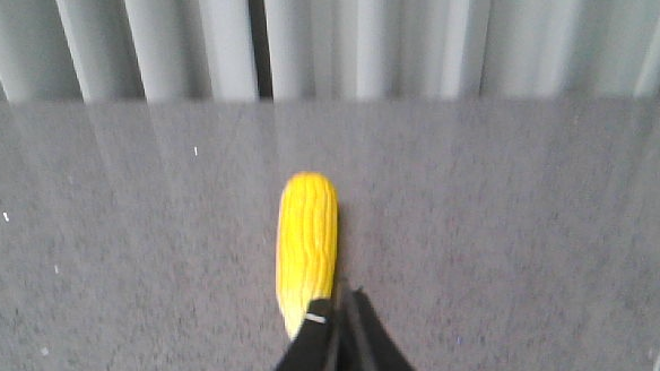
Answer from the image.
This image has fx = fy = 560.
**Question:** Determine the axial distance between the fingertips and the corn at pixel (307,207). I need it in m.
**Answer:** 0.333

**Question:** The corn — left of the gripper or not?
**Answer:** Yep.

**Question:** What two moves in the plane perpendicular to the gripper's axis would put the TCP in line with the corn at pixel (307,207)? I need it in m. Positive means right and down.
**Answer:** (-0.025, 0.110)

